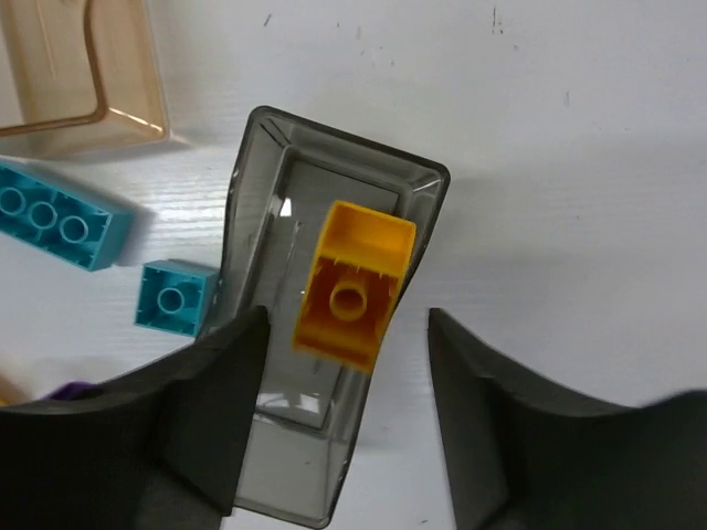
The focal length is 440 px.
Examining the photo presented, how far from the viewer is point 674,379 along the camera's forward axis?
0.24 meters

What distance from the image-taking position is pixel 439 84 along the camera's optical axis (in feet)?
0.73

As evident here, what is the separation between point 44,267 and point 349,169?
0.560 feet

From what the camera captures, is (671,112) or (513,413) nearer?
(513,413)

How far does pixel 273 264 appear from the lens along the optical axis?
232mm

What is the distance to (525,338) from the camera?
24.0 cm

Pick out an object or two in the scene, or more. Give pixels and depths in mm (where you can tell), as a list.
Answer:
- yellow brick [351, 287]
- dark grey bin [265, 442]: 226 mm

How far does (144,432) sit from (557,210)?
0.732 feet

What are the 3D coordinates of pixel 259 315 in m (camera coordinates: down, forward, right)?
(0.017, 0.134, -0.032)

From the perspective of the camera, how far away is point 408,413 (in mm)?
244

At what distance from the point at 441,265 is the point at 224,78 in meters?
0.15

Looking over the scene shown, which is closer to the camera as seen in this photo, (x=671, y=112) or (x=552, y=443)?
(x=552, y=443)

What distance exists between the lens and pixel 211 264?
231 millimetres

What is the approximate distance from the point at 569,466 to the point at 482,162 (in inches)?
7.73

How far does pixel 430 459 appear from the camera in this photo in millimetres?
247

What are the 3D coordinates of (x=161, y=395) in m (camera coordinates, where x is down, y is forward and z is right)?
(0.023, 0.074, -0.035)

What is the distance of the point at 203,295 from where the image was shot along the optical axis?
212 mm

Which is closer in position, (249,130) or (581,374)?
(249,130)
